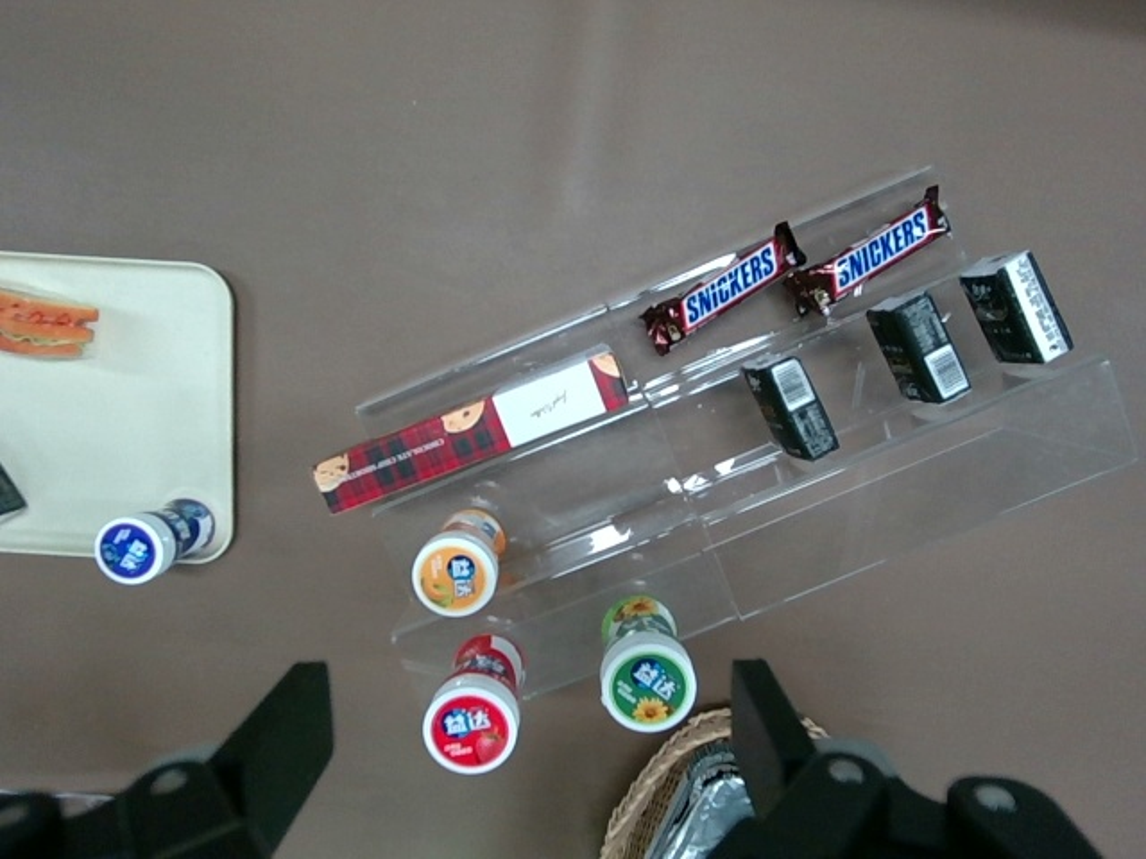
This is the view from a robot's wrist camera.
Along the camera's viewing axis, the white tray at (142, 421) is 61.0 cm out.
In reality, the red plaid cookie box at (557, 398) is 4.1 cm wide.
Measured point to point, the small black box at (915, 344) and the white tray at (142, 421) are 63.4 cm apart.
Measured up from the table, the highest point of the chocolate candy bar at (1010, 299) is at 14.1 cm.
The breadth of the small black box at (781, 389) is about 4.0 cm.
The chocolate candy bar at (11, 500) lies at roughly 61.0 cm from the camera.
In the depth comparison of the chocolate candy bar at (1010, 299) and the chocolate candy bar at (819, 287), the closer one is the chocolate candy bar at (1010, 299).
